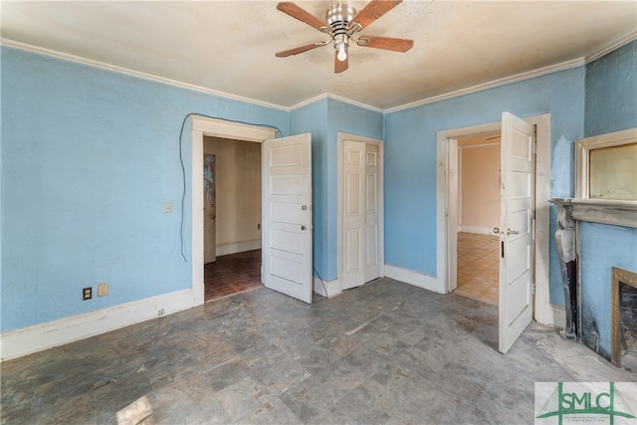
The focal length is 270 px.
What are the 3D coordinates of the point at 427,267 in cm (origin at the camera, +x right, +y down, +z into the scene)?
(149, 75, 374)

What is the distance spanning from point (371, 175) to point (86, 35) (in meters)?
3.36

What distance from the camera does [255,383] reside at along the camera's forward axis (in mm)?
1950

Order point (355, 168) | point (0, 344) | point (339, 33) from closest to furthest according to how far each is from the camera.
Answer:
point (339, 33), point (0, 344), point (355, 168)

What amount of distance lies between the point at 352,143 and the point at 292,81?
1.18 metres

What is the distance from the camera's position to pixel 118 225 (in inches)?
108

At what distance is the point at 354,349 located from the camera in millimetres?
2352

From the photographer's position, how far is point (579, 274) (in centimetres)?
245

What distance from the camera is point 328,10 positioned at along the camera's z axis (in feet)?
5.90

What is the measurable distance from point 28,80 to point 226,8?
1913mm

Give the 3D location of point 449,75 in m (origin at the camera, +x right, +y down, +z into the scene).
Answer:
(1.37, -1.44, 2.86)

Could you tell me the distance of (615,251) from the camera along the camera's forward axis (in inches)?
85.7

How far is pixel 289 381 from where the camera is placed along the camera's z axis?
1967 mm

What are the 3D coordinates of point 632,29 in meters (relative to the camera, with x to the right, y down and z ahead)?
(2.37, -1.38, 2.06)

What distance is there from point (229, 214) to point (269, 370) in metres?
4.23

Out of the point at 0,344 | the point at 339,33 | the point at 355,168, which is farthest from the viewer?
the point at 355,168

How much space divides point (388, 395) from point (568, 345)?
178cm

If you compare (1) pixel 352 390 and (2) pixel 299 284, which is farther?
(2) pixel 299 284

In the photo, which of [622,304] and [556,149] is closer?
[622,304]

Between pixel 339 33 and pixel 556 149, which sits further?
pixel 556 149

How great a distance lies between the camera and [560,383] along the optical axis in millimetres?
1915

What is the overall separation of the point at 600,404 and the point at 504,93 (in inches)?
111

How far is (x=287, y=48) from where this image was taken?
91.2 inches
